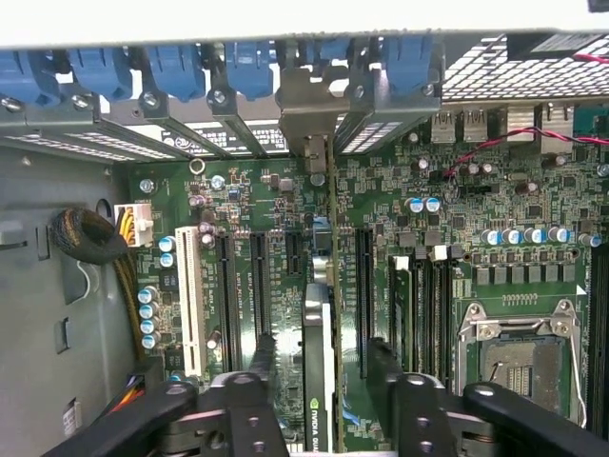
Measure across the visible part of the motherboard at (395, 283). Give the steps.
True span ≈ 27.3 cm
Endpoints: (140, 309), (593, 264)
Apparent span = √((593 − 140)² + (309 − 264)²) = 455 px
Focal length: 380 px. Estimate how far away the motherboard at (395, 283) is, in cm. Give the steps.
Depth = focal length × true span ÷ apparent span = 380 × 27.3 ÷ 455 = 22.8 cm
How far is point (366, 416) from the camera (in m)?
0.231
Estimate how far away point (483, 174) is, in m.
0.218
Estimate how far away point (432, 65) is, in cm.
10.9
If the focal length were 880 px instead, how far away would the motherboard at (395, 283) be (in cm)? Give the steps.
Depth = focal length × true span ÷ apparent span = 880 × 27.3 ÷ 455 = 52.8 cm
